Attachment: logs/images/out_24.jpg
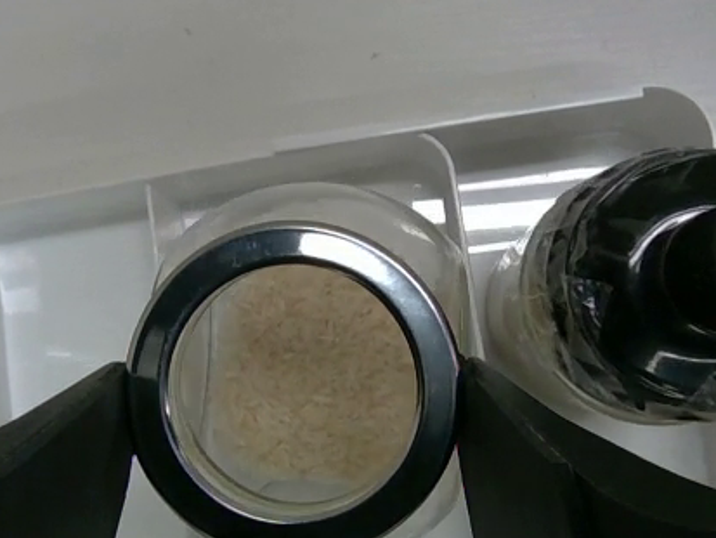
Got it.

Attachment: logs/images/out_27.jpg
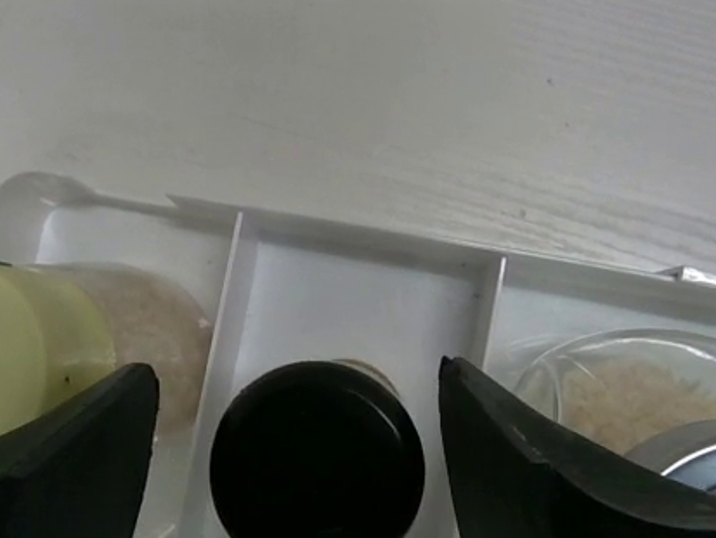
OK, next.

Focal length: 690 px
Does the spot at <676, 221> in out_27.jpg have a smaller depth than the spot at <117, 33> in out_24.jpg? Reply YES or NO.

YES

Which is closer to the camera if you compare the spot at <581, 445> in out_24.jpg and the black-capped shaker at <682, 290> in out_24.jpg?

The spot at <581, 445> in out_24.jpg

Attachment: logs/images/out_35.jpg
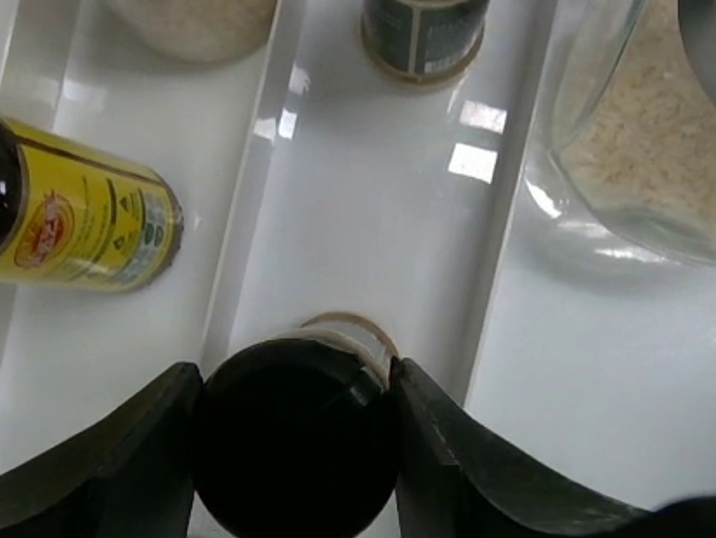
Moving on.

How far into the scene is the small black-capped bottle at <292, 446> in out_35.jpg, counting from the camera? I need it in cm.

Roughly 12.4 centimetres

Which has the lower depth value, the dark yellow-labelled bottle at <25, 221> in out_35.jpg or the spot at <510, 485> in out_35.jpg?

The spot at <510, 485> in out_35.jpg

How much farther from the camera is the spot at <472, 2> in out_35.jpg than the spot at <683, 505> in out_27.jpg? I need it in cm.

9.5 centimetres

